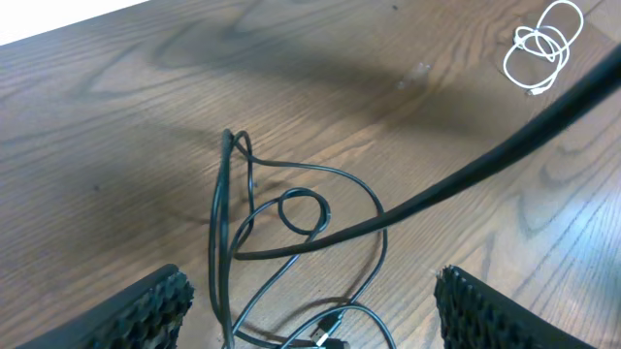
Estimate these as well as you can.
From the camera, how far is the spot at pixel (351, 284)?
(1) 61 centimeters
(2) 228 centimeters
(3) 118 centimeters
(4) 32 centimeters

(4) 32 centimeters

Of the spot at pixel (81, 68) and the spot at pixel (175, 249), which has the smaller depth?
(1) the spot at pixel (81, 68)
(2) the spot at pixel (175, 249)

(2) the spot at pixel (175, 249)

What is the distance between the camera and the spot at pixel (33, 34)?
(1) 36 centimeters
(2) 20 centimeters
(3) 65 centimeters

(1) 36 centimeters

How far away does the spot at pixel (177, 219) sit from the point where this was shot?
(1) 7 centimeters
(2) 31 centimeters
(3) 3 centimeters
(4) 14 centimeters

(2) 31 centimeters

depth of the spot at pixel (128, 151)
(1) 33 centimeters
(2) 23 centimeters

(1) 33 centimeters

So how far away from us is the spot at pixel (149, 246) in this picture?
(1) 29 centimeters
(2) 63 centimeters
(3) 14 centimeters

(1) 29 centimeters

